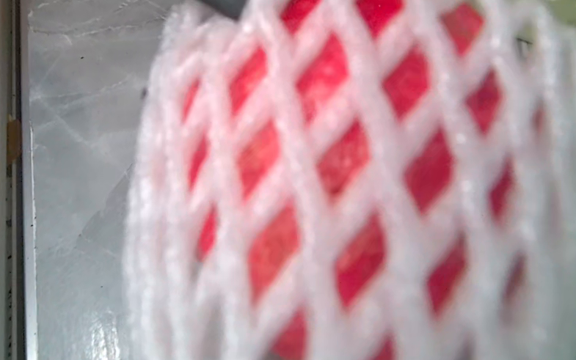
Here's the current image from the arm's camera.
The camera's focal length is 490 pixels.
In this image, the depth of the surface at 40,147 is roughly 27.6 cm.
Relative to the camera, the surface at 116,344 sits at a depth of 21.7 cm.
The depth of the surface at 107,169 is 26.2 cm.
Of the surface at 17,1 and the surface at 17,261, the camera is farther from the surface at 17,1.
